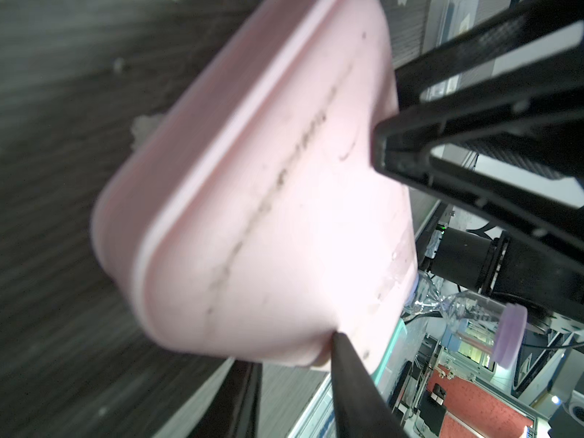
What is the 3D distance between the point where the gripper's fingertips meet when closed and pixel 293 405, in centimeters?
8.9

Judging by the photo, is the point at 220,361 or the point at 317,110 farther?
the point at 220,361

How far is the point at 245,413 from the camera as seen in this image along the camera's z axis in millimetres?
63

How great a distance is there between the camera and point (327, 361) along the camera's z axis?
0.094 m

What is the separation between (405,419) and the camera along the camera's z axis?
0.677 metres

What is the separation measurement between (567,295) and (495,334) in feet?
0.359

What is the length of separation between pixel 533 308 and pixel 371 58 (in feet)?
1.036

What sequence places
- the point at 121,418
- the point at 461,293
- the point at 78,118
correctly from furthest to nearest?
the point at 461,293
the point at 121,418
the point at 78,118

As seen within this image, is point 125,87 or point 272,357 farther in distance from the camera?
point 272,357

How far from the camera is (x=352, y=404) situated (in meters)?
0.069

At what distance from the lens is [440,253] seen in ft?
0.992

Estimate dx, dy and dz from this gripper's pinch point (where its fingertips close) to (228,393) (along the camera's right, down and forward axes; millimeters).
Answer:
(-16, -5, -30)

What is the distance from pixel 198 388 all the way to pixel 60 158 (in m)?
0.081

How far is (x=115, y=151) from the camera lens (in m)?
0.050

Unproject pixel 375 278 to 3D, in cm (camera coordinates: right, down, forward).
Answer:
(3.8, 2.5, 11.1)

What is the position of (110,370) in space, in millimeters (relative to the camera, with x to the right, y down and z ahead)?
(-46, 36, 63)

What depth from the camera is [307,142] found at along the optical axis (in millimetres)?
52

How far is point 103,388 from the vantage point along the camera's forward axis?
6.3 cm

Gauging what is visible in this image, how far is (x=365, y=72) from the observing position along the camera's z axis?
60mm

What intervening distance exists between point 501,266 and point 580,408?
0.600 meters

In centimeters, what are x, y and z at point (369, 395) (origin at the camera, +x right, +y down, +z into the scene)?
(2.1, 4.5, 6.9)

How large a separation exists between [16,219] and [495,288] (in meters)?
0.350

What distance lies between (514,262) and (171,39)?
32.8 centimetres

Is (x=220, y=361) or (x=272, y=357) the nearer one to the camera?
(x=272, y=357)

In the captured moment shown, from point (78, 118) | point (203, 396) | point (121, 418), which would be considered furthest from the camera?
point (203, 396)

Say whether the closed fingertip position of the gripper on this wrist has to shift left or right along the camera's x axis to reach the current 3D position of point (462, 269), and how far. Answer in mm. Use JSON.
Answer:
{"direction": "right", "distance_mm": 200}

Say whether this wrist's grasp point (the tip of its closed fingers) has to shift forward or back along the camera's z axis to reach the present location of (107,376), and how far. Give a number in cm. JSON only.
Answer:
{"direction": "back", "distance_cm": 3.3}
